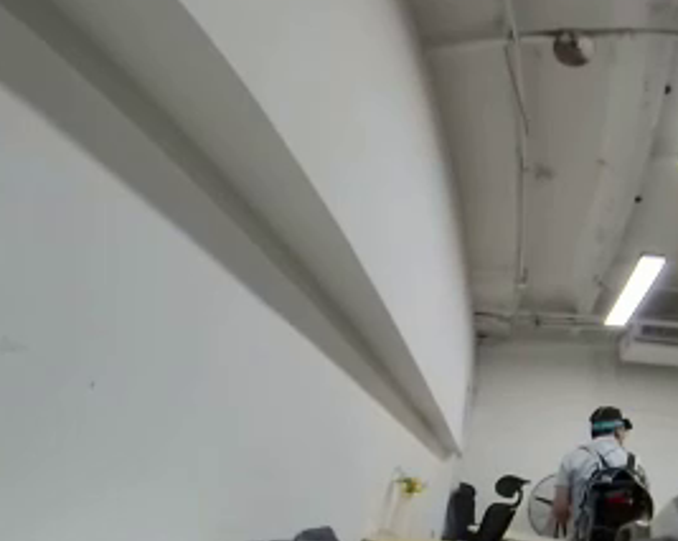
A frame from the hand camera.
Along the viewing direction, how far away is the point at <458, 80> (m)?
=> 2.251 meters.
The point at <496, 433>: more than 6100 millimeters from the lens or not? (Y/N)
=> N.
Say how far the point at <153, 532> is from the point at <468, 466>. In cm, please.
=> 404.7 centimeters.
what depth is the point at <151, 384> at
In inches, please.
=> 20.7 inches.
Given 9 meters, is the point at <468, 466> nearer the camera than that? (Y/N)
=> Y.
